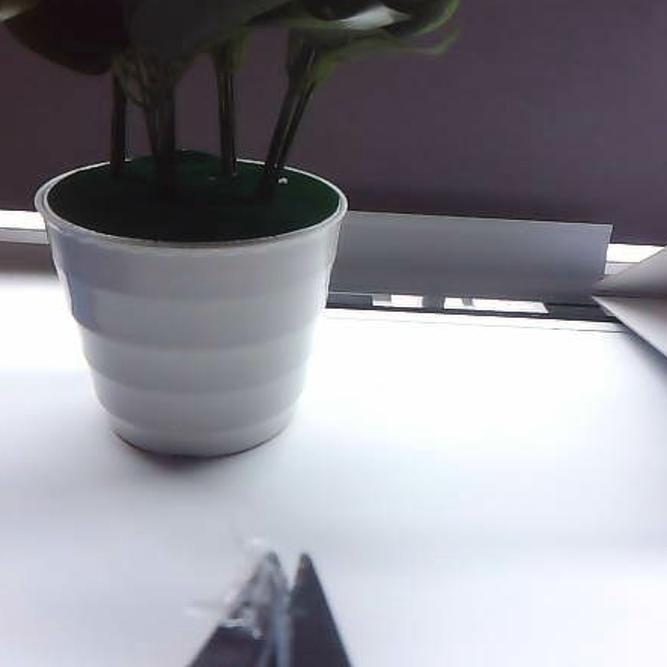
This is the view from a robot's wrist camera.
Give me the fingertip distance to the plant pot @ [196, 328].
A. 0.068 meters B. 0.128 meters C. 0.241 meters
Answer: C.
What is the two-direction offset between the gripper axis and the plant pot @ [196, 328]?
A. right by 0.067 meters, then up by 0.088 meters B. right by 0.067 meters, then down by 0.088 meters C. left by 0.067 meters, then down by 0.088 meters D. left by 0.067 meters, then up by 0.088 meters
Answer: C.
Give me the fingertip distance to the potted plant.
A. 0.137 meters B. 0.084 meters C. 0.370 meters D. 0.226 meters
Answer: D.
